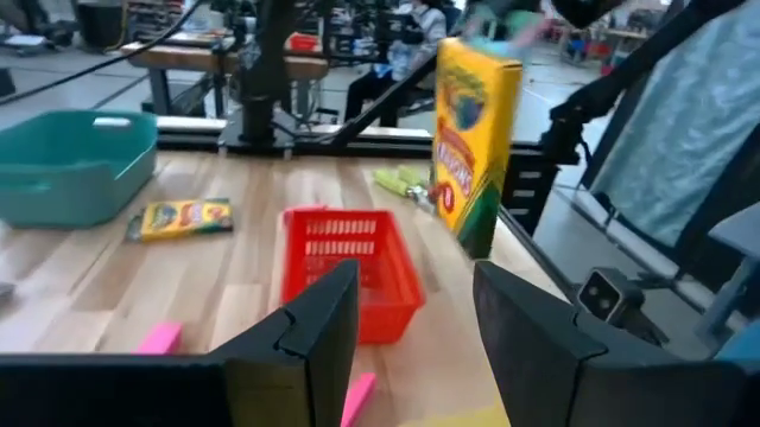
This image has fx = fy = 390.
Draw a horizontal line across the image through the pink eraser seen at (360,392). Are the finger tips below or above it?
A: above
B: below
A
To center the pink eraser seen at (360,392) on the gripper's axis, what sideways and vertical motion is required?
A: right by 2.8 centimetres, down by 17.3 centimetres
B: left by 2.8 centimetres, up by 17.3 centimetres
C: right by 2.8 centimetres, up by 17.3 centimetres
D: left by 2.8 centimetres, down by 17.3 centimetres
D
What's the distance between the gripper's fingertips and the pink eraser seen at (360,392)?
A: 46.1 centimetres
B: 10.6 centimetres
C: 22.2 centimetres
C
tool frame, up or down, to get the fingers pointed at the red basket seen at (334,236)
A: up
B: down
B
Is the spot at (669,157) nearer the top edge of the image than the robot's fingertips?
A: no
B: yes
B
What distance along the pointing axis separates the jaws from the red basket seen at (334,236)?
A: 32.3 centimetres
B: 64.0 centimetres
A
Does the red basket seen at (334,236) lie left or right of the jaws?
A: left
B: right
A
